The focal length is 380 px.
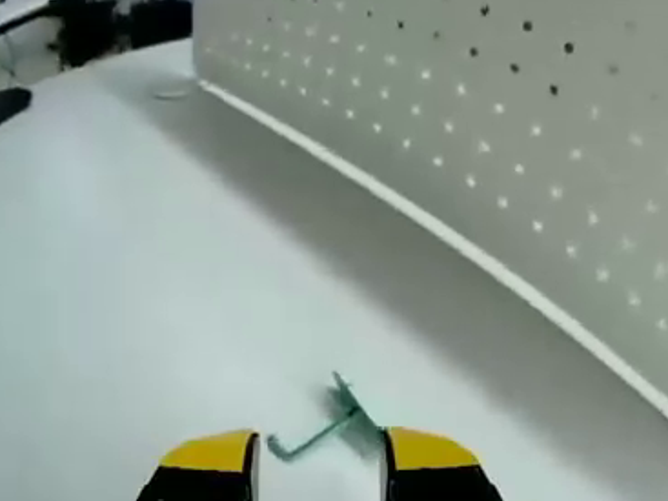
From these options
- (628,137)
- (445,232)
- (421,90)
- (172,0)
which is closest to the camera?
(628,137)

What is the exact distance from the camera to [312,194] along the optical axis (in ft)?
0.915

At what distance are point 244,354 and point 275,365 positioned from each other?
1.6cm

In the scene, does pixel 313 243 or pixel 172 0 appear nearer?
pixel 313 243

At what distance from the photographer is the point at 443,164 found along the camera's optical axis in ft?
0.783

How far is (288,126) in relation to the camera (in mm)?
329

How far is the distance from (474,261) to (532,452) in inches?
5.20

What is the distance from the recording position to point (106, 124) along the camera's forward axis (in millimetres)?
324

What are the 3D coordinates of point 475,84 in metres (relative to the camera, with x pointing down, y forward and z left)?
(-0.095, 0.196, -0.082)

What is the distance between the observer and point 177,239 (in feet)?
0.746

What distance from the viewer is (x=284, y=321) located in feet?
0.647

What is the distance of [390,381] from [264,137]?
23.8 cm

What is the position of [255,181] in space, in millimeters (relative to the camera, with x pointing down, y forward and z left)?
(-52, 281, 58)

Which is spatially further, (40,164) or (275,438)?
(40,164)

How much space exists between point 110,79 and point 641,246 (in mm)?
575

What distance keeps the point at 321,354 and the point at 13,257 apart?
8.31 inches

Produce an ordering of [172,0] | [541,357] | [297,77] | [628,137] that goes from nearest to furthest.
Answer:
[628,137] → [541,357] → [297,77] → [172,0]

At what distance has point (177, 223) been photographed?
23.7cm

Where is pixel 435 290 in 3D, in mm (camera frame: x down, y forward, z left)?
(24, 228, -62)

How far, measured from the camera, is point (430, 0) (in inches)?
7.35

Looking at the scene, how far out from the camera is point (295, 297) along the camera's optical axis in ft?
0.687

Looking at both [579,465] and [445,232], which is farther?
[445,232]

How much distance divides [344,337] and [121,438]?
4.76 inches
